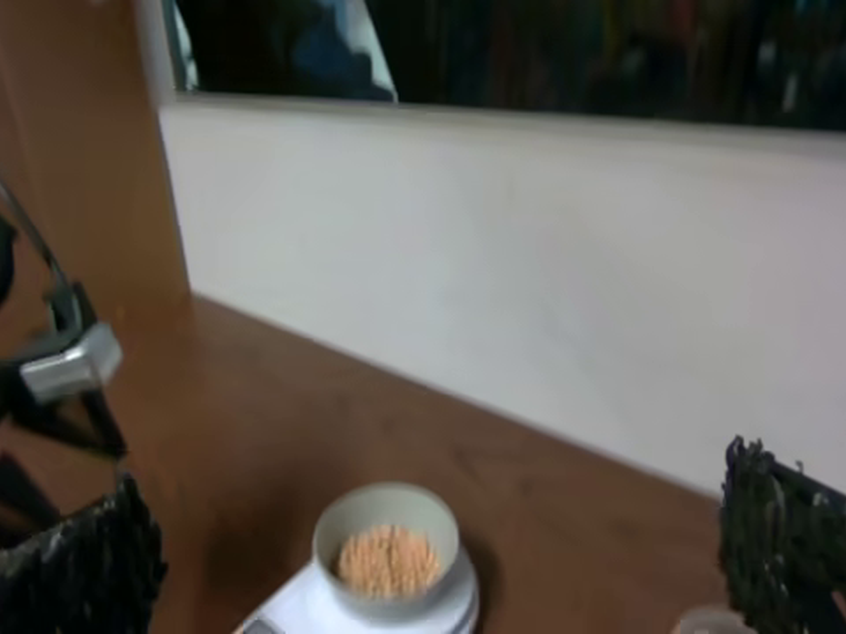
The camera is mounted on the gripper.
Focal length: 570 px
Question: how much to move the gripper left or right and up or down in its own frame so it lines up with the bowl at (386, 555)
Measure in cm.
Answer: 3.1 cm to the left; 32.1 cm down

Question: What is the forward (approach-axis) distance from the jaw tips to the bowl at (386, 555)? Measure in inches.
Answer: 11.3 in

